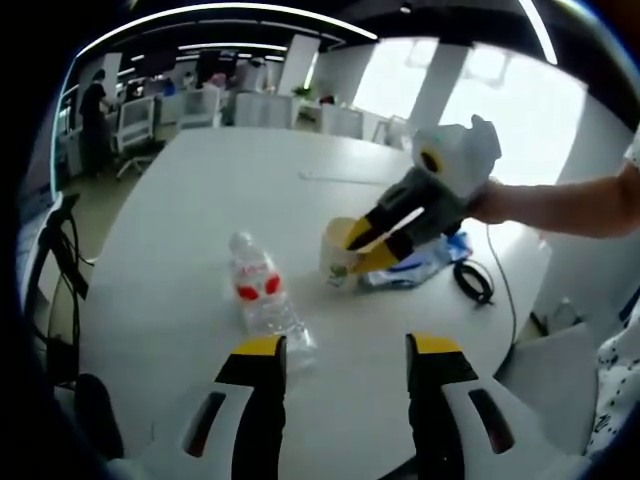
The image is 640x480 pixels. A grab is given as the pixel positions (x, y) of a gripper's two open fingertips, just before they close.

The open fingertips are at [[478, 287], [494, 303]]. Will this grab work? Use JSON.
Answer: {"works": true}

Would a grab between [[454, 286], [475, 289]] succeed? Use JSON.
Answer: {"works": false, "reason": "slips"}

